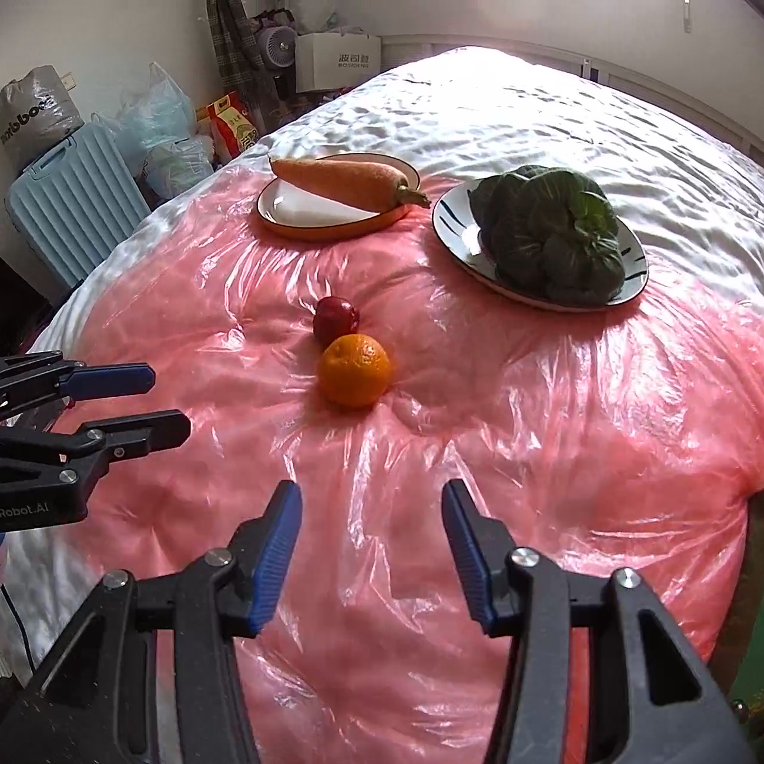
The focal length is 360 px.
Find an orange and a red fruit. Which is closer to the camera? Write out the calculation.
Orange: at (354, 369), depth ≈ 20.3 cm
Red fruit: at (334, 319), depth ≈ 23.7 cm
Depths: 20.3 < 23.7
Closer: orange
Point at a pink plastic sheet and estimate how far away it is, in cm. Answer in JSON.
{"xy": [622, 436], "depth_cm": 16.6}
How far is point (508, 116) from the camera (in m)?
0.42
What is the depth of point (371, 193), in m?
0.29
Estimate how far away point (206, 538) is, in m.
0.17
